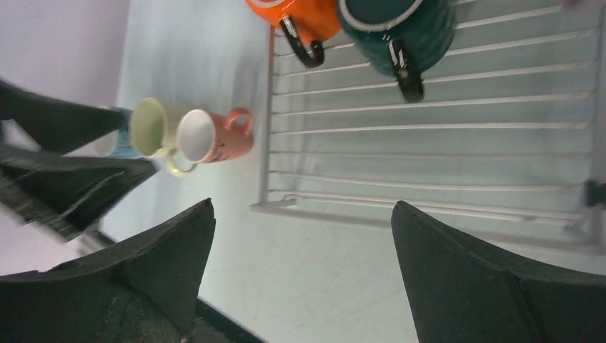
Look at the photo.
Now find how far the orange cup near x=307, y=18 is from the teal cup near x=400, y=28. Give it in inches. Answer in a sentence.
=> The 3D distance between the teal cup near x=400, y=28 and the orange cup near x=307, y=18 comes to 4.3 in.
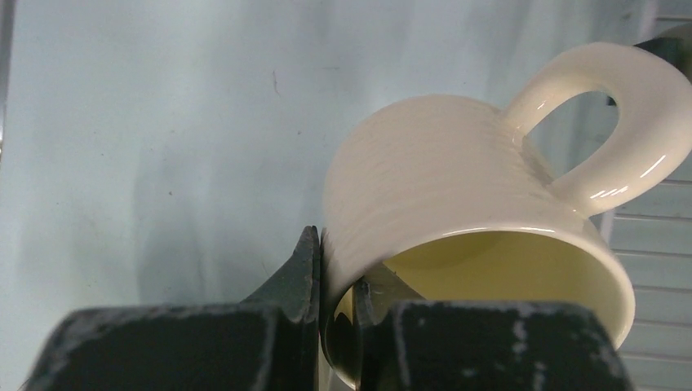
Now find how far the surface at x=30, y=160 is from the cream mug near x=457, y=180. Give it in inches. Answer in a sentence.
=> The 3D distance between the cream mug near x=457, y=180 and the surface at x=30, y=160 comes to 13.6 in.
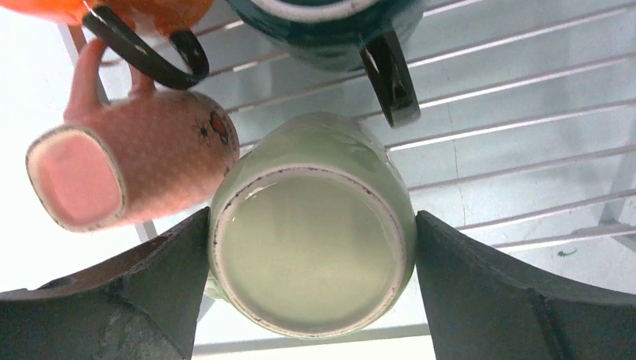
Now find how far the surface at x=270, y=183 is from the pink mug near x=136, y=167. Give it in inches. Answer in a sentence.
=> The 3D distance between the pink mug near x=136, y=167 and the surface at x=270, y=183 comes to 2.4 in.
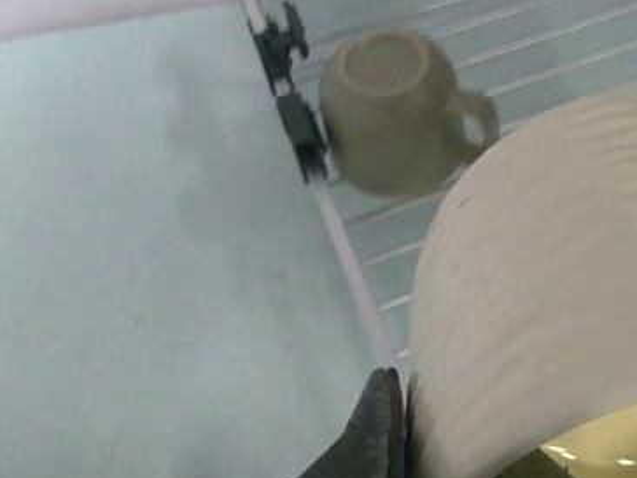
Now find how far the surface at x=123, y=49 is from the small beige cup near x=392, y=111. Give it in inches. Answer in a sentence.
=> The 3D distance between the small beige cup near x=392, y=111 and the surface at x=123, y=49 comes to 10.0 in.
